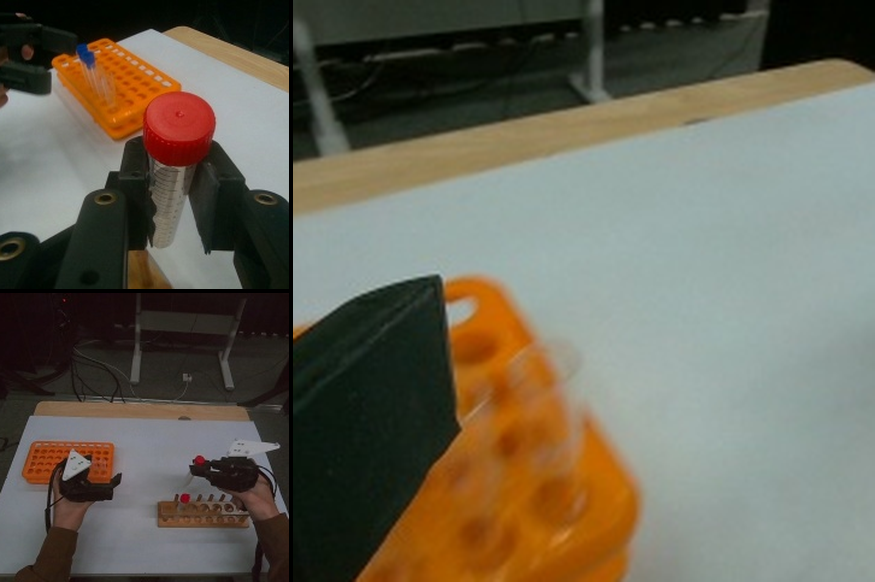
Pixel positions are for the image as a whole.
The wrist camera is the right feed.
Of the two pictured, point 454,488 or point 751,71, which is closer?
point 454,488

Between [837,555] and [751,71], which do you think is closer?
[837,555]

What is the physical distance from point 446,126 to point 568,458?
168.7cm

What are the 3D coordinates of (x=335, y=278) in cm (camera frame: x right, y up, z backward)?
(-12.0, 0.6, -32.0)

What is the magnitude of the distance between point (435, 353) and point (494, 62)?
215.2 centimetres

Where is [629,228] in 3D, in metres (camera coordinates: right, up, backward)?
(0.028, 0.036, -0.351)

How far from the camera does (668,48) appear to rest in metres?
2.238

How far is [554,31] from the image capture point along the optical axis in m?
2.203

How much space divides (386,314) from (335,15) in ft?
5.531

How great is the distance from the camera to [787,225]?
35.4cm

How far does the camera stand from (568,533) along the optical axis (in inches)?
6.59

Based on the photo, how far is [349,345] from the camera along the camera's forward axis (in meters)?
0.074

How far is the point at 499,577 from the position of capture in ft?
0.524

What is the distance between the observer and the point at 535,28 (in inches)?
85.50

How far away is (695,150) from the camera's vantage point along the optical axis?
42.1 cm

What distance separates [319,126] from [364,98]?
278 mm

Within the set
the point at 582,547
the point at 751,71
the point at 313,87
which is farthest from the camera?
the point at 751,71
